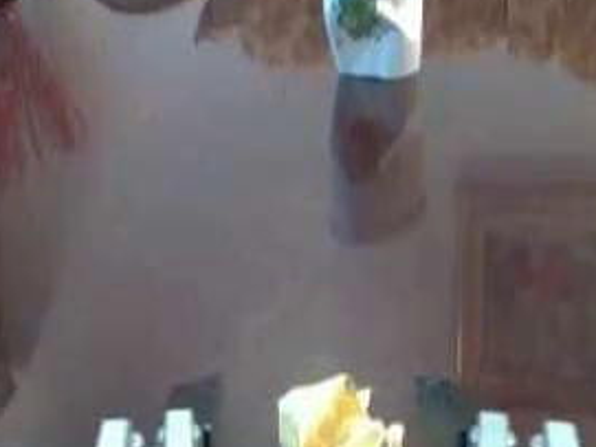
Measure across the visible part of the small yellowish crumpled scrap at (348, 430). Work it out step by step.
Physical size ~ 3.1 cm
Edges: (280, 430), (390, 430)
Size in pixels = 390 - 280 = 110 px
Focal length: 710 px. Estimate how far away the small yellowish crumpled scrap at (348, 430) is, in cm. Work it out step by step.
Depth = focal length * physical size / size in pixels = 710 * 3.1 / 110 = 20.0 cm
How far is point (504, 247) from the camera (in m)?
0.288
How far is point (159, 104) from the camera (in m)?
0.458
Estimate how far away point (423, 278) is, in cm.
27.6
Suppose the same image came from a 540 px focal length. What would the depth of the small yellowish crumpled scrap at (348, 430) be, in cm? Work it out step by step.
Depth = focal length * physical size / size in pixels = 540 * 3.1 / 110 = 15.2 cm
